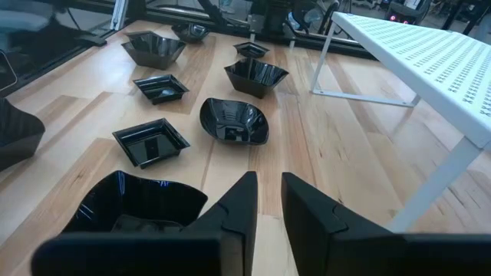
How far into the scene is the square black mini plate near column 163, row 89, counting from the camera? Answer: 14.9 in
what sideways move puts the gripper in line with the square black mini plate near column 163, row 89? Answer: left by 5.4 in
